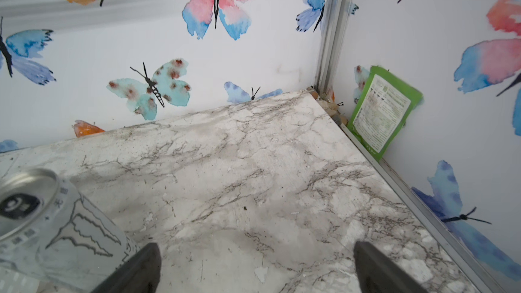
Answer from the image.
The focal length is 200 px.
### How far should you strafe to line up with the silver can at pixel (34, 226)? [cm] Digits only. Use signs: + is right.
-13.9

### What depth does the camera see the silver can at pixel (34, 226) at? [cm] Digits only.
12.7

